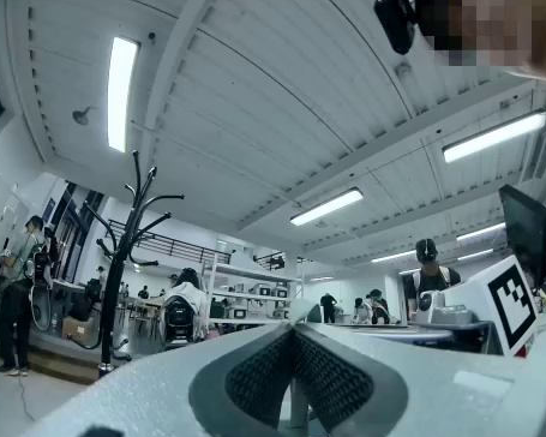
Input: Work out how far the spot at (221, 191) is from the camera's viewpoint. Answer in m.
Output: 2.86
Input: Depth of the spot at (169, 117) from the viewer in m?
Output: 1.70
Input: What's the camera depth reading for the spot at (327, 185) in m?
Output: 2.40
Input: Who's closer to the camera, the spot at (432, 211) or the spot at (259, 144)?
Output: spot at (259, 144)
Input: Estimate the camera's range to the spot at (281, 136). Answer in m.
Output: 1.88
